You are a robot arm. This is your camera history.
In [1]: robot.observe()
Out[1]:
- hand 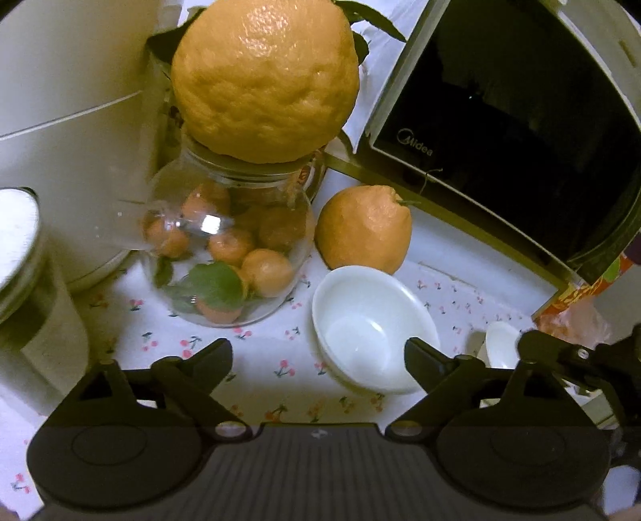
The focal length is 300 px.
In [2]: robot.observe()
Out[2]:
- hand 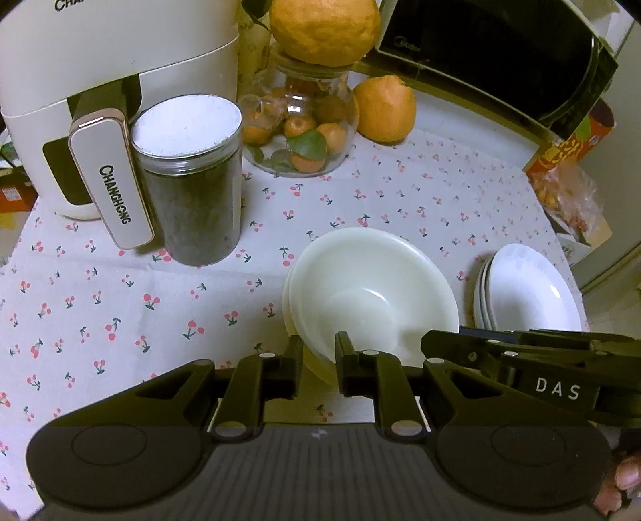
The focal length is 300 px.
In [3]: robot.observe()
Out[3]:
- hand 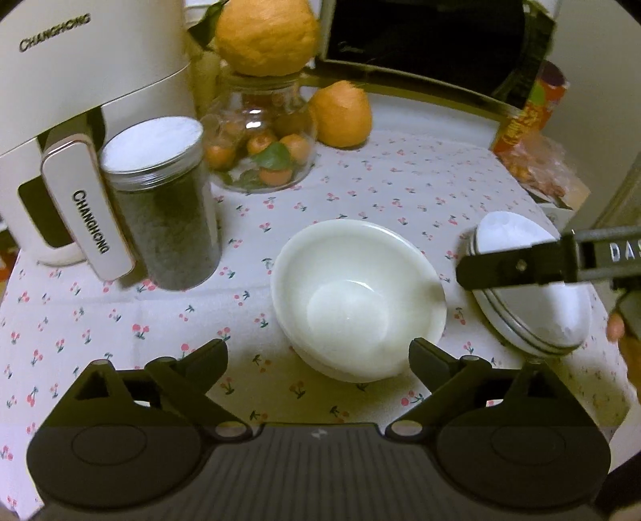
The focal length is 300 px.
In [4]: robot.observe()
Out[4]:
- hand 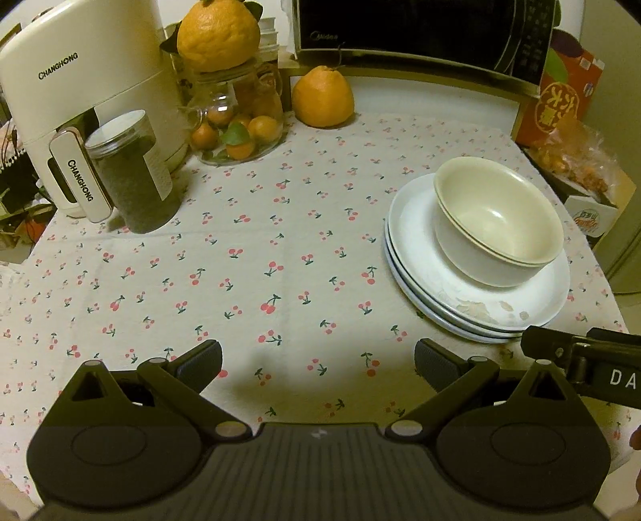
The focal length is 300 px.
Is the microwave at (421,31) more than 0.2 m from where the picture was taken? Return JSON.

{"answer": true}

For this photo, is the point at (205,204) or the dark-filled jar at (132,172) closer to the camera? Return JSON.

{"answer": "dark-filled jar at (132,172)"}

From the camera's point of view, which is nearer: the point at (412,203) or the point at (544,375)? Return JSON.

{"answer": "point at (544,375)"}

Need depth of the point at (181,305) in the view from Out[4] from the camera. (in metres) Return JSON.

{"answer_m": 0.232}

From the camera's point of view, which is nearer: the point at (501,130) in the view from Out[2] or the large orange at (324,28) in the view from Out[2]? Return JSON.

{"answer": "large orange at (324,28) in the view from Out[2]"}

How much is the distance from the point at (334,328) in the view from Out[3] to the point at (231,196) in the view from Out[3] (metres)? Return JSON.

{"answer_m": 0.181}

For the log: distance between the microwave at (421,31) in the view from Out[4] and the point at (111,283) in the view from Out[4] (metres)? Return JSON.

{"answer_m": 0.532}

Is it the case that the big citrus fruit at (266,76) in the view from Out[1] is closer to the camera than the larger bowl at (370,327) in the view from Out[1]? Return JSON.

{"answer": true}

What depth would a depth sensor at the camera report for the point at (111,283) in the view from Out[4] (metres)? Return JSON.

{"answer_m": 0.248}

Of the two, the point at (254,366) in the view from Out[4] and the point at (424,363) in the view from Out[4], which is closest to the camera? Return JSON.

{"answer": "point at (424,363) in the view from Out[4]"}

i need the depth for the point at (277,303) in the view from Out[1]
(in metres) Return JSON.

{"answer_m": 0.233}

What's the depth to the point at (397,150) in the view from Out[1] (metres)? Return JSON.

{"answer_m": 0.259}

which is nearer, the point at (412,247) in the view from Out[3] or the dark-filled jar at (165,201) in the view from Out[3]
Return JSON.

{"answer": "dark-filled jar at (165,201) in the view from Out[3]"}

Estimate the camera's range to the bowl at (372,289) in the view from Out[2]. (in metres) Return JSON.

{"answer_m": 0.221}

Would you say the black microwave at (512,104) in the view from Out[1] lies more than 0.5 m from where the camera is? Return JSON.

{"answer": false}

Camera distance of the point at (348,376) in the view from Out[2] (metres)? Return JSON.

{"answer_m": 0.099}

